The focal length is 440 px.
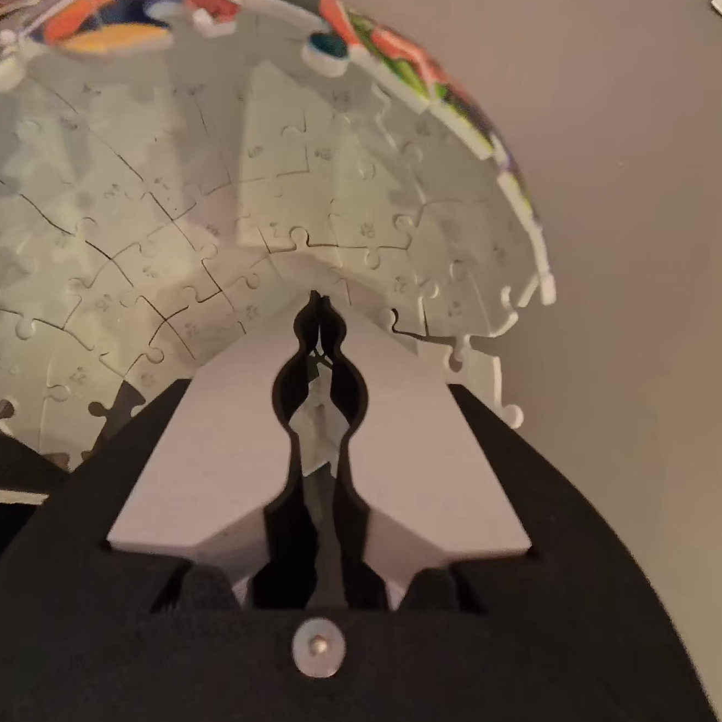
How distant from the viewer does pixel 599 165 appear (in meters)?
0.127

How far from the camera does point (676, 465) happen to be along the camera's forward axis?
128 mm

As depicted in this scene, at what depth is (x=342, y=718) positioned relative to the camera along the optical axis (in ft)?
0.150

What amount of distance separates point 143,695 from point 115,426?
0.105 m

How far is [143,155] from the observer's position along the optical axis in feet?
0.310

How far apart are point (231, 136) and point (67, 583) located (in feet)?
0.291

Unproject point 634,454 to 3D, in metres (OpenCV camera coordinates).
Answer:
(0.073, 0.025, 0.131)

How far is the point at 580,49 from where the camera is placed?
0.126m

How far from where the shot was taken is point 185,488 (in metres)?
0.070

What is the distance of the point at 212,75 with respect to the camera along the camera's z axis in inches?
2.94

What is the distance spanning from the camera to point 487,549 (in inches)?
2.66

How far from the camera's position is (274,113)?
0.286 feet

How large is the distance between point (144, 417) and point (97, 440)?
0.209ft

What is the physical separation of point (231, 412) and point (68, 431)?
7.3cm

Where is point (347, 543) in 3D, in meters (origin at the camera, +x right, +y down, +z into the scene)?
(-0.003, 0.032, 0.079)

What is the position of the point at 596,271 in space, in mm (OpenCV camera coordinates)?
(64, -26, 130)

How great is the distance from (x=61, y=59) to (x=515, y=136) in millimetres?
117
